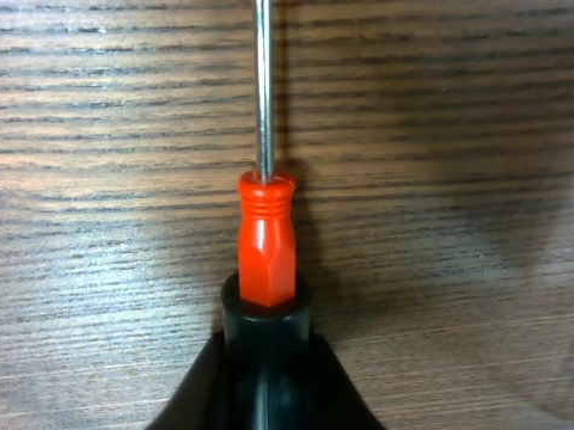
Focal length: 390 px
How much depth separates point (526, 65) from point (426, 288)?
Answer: 2 cm
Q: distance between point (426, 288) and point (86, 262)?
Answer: 8 cm
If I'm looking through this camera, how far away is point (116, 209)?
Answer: 8 cm
